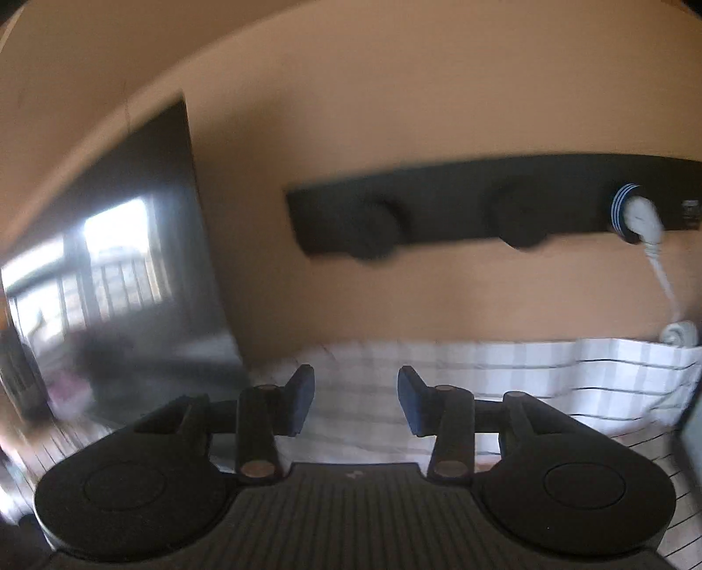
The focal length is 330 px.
Query: Estimate depth: the black socket strip seen at column 482, row 205.
A. 0.14 m
B. 0.29 m
Result: B.
Query: What depth does the camera see the spot at column 334, row 64 at?
A. 0.14 m
B. 0.08 m
C. 0.28 m
D. 0.52 m
Result: C.
Query: Is the tan wall seen at column 395, row 109 more distant from the camera than 0.7 m?
A. No
B. Yes
Result: A.
Query: What's the z-distance of the spot at column 177, row 350 from the camera?
A. 0.17 m
B. 0.30 m
Result: B.
Query: checking depth order, the spot at column 140, row 279 or the spot at column 281, row 233 nearer the camera?
A. the spot at column 281, row 233
B. the spot at column 140, row 279
Result: B.
